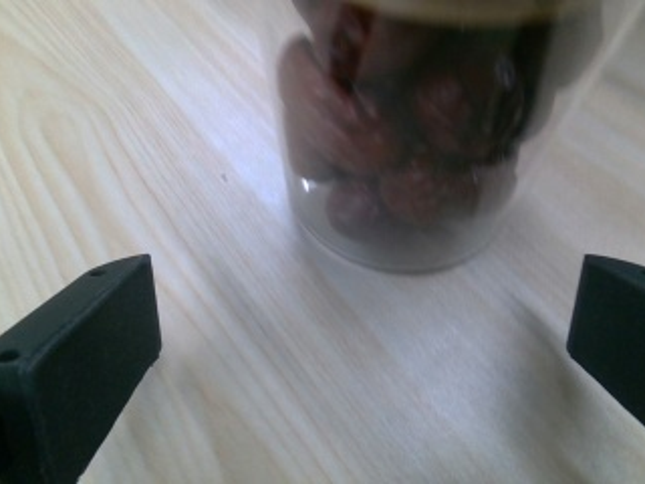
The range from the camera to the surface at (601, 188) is 108 mm.
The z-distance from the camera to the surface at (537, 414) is 82 mm.
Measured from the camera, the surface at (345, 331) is 89 mm away.
